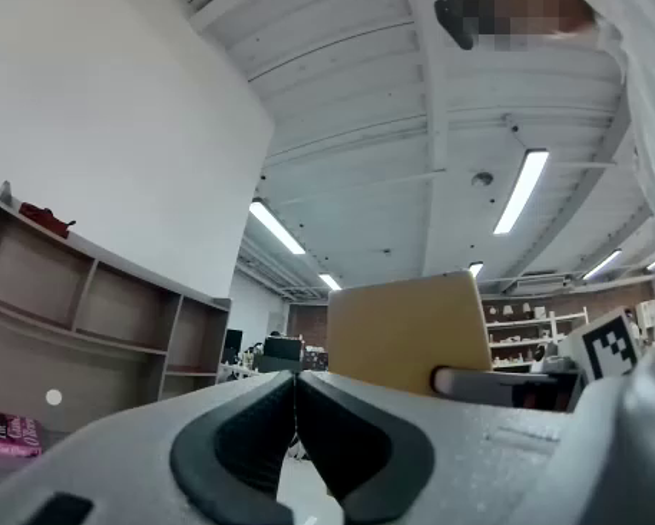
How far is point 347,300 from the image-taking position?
0.811ft

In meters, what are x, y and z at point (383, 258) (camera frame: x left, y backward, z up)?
(-1.007, -3.887, 0.066)

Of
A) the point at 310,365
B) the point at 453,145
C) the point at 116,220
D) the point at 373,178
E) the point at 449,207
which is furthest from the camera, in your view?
the point at 310,365

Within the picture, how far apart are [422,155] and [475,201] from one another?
1.005m

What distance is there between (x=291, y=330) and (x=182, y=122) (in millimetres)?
4989

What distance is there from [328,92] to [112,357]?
2.004 meters

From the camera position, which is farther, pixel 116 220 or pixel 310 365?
pixel 310 365

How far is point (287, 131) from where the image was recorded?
1728mm

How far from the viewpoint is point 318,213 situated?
2.825m

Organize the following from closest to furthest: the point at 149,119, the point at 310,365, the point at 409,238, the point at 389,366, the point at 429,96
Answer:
1. the point at 389,366
2. the point at 149,119
3. the point at 429,96
4. the point at 310,365
5. the point at 409,238

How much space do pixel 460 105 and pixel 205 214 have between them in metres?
1.996

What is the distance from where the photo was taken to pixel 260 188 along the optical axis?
7.903 ft

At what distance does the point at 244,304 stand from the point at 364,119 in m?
4.312

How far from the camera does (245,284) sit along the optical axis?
15.577ft

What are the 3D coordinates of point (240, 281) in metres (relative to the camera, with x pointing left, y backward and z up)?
(1.968, -4.603, -0.438)

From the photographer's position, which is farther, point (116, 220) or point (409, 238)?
point (409, 238)

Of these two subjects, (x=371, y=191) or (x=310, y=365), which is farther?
(x=310, y=365)

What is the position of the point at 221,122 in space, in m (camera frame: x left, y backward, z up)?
(0.591, -1.037, 0.826)

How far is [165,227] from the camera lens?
71.9cm

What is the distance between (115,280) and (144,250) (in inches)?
6.19

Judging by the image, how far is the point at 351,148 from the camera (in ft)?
6.250

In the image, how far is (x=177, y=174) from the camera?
0.771 metres

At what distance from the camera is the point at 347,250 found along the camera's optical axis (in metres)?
3.720
